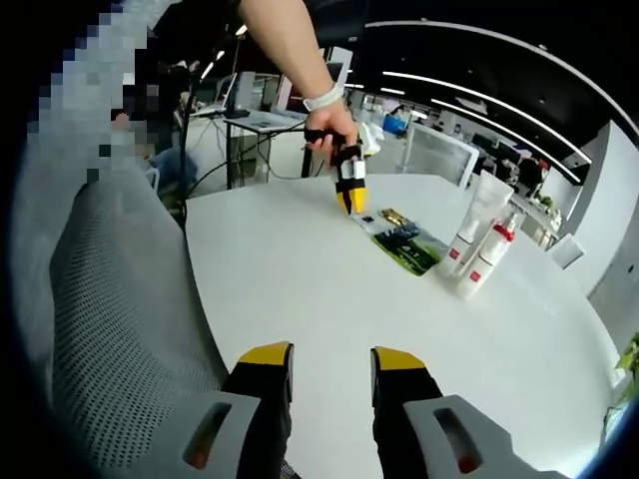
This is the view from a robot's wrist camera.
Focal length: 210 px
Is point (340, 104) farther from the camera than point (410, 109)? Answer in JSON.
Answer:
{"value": false}
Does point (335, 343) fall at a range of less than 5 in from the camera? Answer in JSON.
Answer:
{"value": false}
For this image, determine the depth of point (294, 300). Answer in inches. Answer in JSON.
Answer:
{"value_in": 9.4}
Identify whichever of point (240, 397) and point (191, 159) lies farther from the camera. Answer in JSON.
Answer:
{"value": "point (191, 159)"}
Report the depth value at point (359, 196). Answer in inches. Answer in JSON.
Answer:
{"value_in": 15.0}
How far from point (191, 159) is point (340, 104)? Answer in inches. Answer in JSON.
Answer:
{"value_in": 59.1}
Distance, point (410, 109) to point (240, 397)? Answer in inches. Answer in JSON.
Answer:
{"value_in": 249.7}
